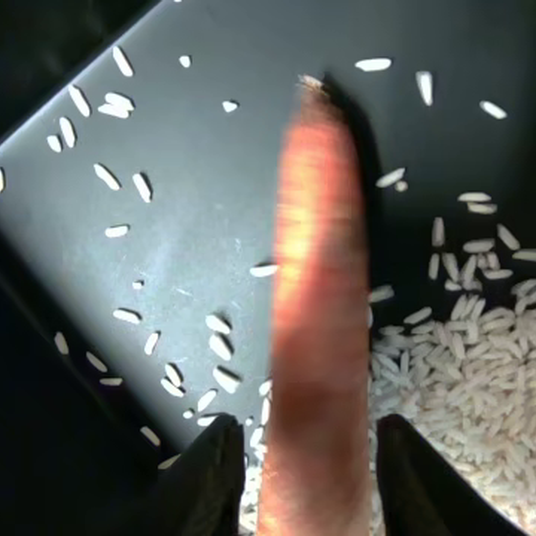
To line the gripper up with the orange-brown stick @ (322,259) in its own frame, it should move 5 mm to the right and 27 mm up.
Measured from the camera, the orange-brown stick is 107 mm away.
